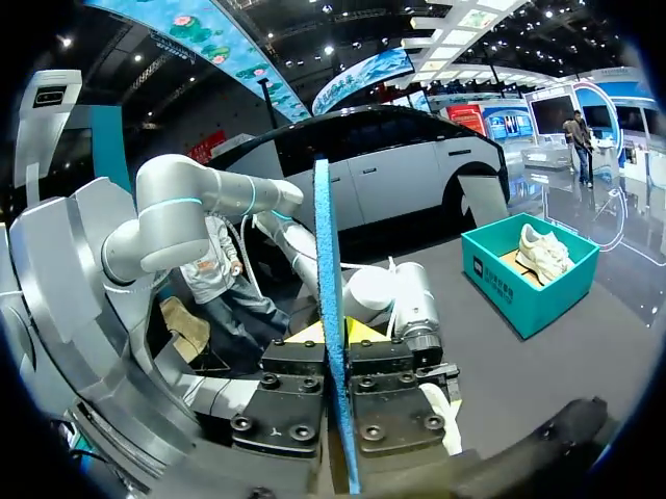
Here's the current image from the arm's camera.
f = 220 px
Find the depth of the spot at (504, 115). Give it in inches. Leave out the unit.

177.7

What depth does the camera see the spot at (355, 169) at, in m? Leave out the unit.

2.438

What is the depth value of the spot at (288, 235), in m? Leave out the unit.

0.605

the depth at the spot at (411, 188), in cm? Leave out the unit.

247.6

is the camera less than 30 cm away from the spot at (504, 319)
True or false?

false

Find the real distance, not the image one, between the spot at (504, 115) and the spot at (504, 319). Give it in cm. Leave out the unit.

742.0

